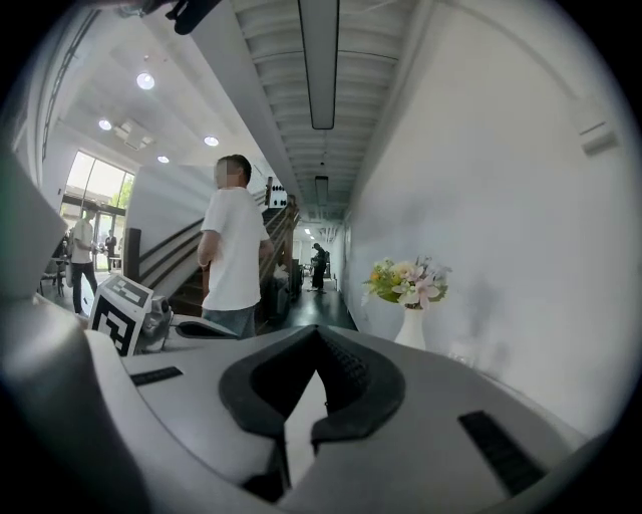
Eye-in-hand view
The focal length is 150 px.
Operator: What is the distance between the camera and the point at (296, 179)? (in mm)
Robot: around 2635 millimeters
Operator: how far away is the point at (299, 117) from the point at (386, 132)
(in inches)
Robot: around 37.1 inches
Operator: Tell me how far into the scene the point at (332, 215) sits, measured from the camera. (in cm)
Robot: around 404.6 centimeters
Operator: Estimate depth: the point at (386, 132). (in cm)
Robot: around 110.3 centimeters
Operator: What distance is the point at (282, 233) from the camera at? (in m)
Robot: around 2.684 meters
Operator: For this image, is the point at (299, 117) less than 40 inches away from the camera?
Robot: no
